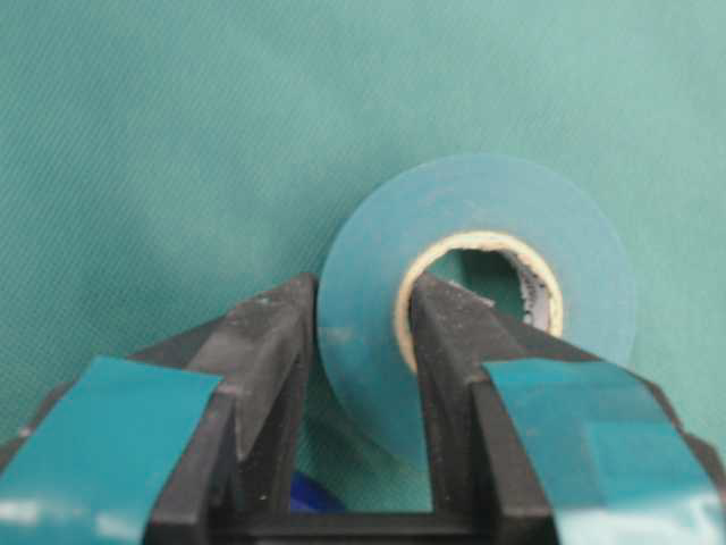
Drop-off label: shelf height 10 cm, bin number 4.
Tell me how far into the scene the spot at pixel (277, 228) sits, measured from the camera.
Depth: 18cm.
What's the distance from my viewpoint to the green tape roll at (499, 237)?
Roughly 15cm.
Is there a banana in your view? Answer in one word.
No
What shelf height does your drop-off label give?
10 cm
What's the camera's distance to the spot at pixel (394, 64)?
Approximately 17cm.
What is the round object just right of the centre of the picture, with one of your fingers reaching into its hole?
It is a roll of tape.
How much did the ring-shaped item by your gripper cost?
I can't tell its price from the photo.
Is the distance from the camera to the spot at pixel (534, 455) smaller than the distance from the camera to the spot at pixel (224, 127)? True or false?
true
